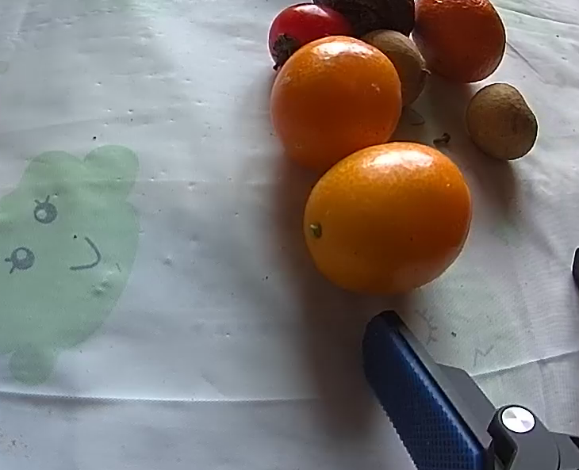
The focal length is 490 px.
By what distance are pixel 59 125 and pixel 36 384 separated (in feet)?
0.26

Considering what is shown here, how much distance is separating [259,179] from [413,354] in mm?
67

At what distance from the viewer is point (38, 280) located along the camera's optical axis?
0.361 ft

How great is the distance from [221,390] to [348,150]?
0.07 metres

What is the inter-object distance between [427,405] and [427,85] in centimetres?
12.6

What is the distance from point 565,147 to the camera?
0.18 m

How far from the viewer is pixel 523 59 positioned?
0.20m

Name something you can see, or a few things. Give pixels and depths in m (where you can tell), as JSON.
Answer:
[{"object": "red tomato", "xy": [305, 29]}, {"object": "mandarin", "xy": [458, 32], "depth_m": 0.159}]

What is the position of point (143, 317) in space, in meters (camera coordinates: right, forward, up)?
(-0.034, 0.113, -0.020)

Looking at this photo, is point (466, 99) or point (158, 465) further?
point (466, 99)

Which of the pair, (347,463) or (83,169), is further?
(83,169)

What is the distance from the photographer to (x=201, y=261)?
12.3 cm

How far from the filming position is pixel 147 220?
0.410 feet

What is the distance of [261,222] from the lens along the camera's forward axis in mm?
133

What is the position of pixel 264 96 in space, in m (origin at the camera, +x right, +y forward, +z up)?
(-0.007, 0.156, 0.045)

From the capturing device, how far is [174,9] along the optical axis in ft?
0.56

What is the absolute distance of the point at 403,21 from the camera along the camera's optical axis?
6.27 inches

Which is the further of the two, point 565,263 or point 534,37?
point 534,37
